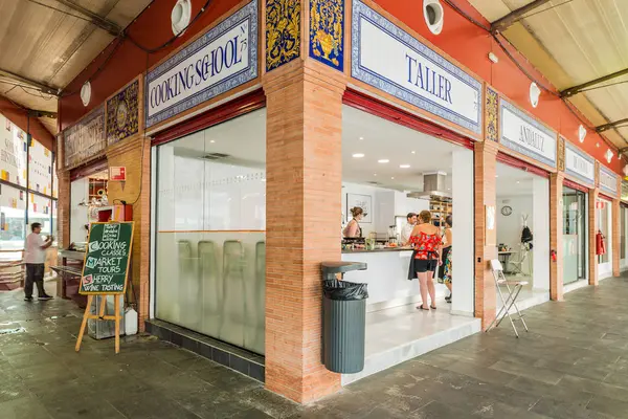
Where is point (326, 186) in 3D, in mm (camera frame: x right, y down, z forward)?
(103, -193, 3383)

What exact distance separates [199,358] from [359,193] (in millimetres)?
8893

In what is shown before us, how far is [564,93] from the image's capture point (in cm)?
846

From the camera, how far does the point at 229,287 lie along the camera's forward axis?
4363mm

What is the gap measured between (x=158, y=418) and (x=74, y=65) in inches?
278

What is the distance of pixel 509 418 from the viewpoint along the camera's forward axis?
2930mm

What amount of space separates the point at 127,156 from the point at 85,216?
3566mm

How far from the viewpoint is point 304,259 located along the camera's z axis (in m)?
3.20

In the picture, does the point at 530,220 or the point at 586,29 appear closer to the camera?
the point at 586,29

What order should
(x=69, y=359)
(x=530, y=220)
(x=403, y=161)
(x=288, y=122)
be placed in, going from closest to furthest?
(x=288, y=122) < (x=69, y=359) < (x=403, y=161) < (x=530, y=220)

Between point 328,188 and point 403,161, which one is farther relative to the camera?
point 403,161

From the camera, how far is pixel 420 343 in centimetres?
444

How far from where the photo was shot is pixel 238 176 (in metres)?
4.37

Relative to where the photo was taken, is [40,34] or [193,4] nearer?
[193,4]

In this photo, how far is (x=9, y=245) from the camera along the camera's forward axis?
348 inches

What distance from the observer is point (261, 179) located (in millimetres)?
3939

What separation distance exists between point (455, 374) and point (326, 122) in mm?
2703

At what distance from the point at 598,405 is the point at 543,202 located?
6.10 m

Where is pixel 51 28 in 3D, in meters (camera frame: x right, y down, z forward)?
(-4.08, -2.81, 6.12)

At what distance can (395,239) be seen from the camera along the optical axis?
1209 centimetres

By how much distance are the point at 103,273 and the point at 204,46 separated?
289cm

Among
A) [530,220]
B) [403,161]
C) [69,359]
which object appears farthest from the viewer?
[530,220]

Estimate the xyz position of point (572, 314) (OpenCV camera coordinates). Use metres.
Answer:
(4.43, 1.81, 6.76)
